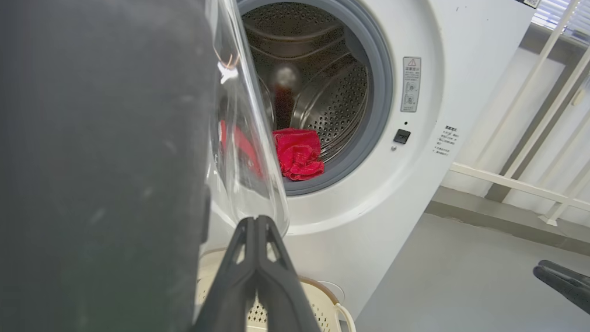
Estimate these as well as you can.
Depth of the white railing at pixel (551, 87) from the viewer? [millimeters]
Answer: It's about 1208 millimeters away.
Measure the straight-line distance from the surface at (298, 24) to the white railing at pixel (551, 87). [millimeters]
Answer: That's roughly 1160 millimeters.
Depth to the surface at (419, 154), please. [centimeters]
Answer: Roughly 46.6 centimeters from the viewpoint.
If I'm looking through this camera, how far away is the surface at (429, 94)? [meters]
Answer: About 0.438 meters.
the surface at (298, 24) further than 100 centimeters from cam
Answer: No
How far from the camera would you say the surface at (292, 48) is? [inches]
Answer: About 26.1 inches from the camera.
